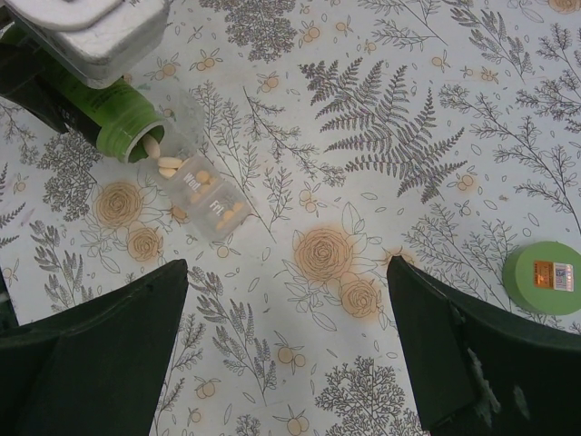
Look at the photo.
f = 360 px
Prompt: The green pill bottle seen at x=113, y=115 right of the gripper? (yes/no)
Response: no

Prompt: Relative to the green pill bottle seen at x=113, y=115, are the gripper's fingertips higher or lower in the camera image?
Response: lower

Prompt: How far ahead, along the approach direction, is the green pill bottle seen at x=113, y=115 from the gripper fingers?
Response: approx. 4.6 in

